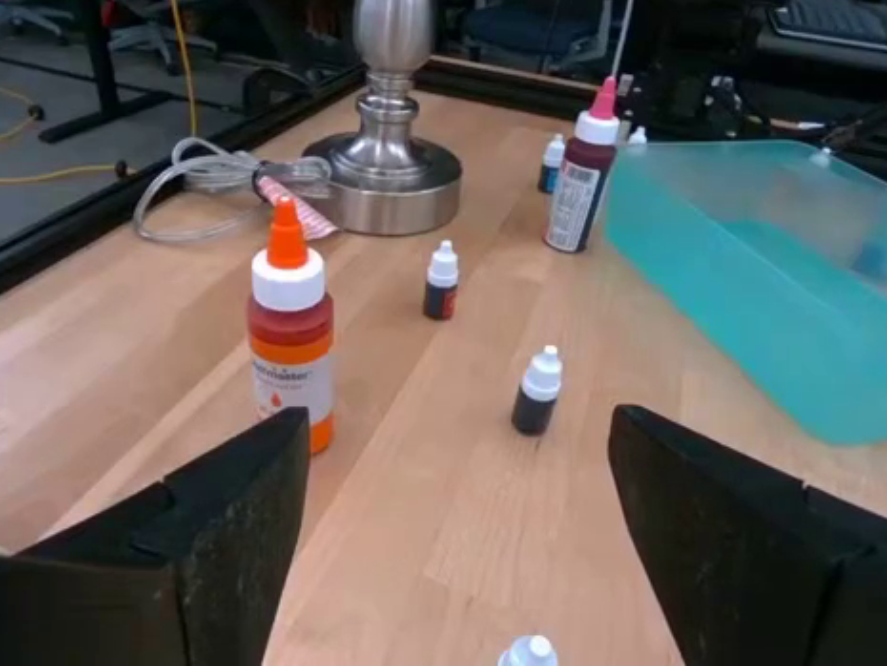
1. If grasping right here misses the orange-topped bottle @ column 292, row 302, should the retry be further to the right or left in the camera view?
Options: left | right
left
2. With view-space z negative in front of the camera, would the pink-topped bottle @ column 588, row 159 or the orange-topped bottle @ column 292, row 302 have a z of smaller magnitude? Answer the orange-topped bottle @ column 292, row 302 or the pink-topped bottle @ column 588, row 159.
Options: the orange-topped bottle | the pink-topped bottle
the orange-topped bottle
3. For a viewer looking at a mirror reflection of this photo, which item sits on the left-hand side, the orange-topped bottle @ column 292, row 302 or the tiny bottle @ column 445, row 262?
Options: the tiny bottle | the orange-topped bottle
the tiny bottle
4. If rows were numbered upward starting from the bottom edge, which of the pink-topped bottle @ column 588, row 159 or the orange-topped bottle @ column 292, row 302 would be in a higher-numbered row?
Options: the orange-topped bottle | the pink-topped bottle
the pink-topped bottle
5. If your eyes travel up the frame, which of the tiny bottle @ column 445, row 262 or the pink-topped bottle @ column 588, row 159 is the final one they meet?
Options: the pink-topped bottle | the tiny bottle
the pink-topped bottle
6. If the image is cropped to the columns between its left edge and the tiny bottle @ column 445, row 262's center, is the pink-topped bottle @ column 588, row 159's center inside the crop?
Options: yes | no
no
